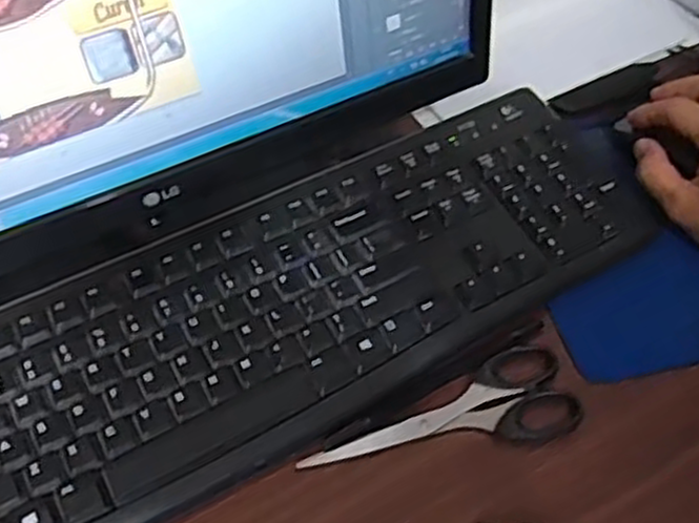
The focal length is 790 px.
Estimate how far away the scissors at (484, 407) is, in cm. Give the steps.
Edge pixels: (296, 469), (541, 347)
Actual size parallel to the image plane ≈ 14.9 cm
Apparent size = sqrt((541 - 296)^2 + (469 - 347)^2) = 274 px
Depth = focal length * actual size / apparent size = 790 * 14.9 / 274 = 43.0 cm
